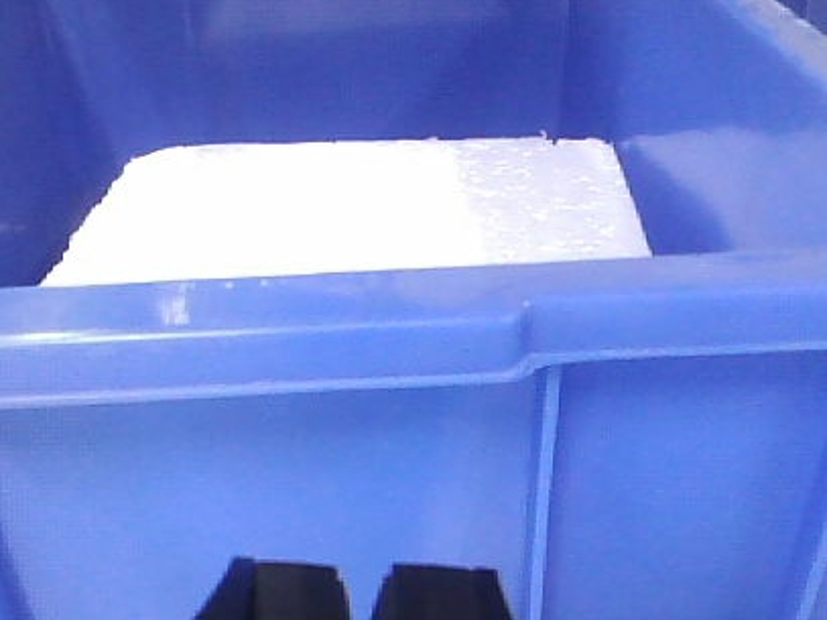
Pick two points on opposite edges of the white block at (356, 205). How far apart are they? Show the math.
True span ≈ 24.9 cm
Opposite edges: (87, 217), (629, 193)
Span in the image = √((629 − 87)² + (217 − 193)²) = 543 px
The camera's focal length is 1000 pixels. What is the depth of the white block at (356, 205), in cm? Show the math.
Distance from the camera = focal length × true span / span in the image = 1000 × 24.9 / 543 = 45.9 cm
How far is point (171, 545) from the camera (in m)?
0.24
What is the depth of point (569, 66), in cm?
58.0
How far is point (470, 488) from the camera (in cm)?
22.9
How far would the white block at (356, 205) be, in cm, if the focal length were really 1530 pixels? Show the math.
Distance from the camera = focal length × true span / span in the image = 1530 × 24.9 / 543 = 70.2 cm
